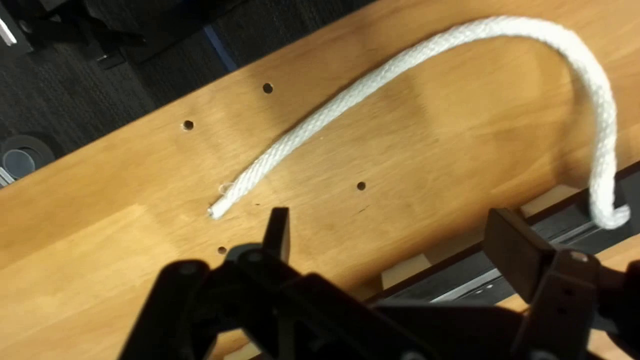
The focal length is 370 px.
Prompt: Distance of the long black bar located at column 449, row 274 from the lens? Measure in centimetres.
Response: 35.2

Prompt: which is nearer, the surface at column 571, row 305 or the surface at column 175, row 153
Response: surface at column 571, row 305

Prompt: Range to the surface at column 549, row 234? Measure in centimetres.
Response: 34.6

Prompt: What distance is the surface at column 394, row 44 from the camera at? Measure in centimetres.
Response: 32.2

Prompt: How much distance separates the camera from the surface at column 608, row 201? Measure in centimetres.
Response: 31.9

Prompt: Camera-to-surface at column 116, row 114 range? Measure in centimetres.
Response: 104.8

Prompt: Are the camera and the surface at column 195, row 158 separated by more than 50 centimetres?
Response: No.

